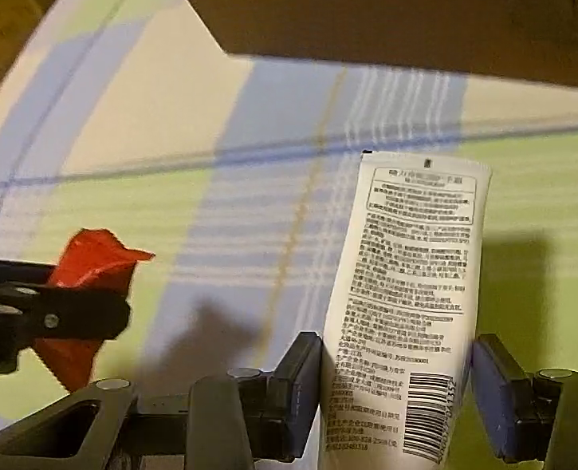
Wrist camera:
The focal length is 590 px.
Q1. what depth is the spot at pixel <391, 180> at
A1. Around 17.2 centimetres.

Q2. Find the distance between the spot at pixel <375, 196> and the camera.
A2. Around 16.9 centimetres.

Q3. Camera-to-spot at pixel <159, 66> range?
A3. Around 43.3 centimetres.

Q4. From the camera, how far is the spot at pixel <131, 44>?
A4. Around 47.6 centimetres.

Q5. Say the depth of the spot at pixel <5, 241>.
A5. Around 41.3 centimetres.

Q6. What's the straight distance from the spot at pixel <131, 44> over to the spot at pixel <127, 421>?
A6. Around 44.5 centimetres.

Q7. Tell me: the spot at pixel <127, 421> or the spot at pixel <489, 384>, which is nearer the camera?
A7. The spot at pixel <127, 421>.

